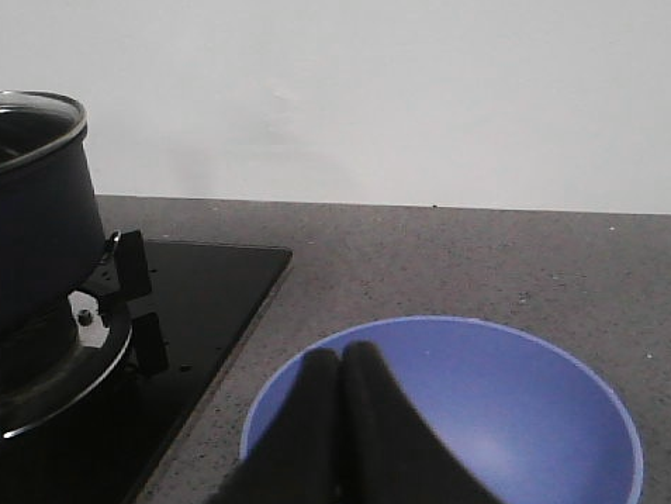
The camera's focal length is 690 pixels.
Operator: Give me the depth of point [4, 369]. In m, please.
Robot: approx. 0.393 meters
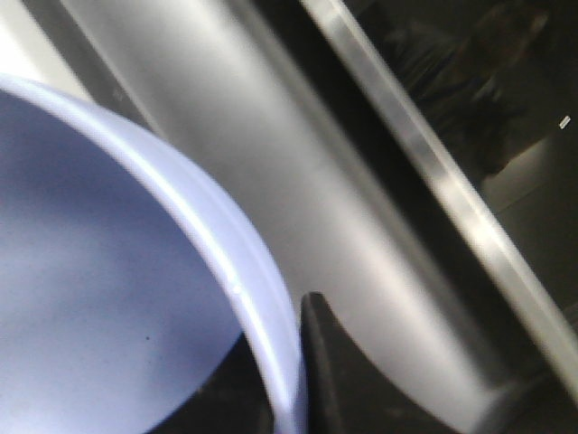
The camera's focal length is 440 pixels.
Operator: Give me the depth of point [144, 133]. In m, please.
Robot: approx. 0.111 meters
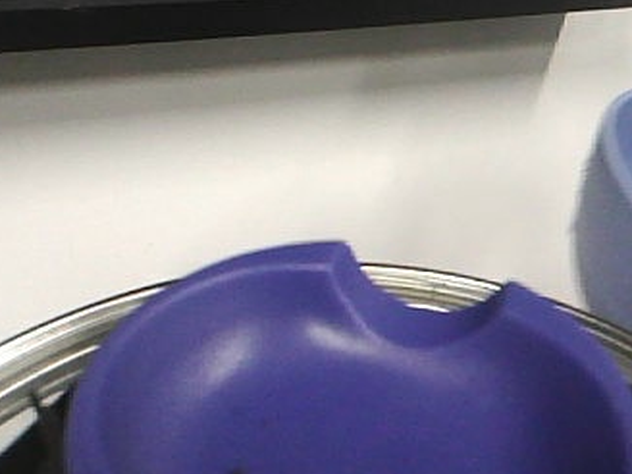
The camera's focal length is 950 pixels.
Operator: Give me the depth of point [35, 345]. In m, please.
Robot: approx. 0.181 meters
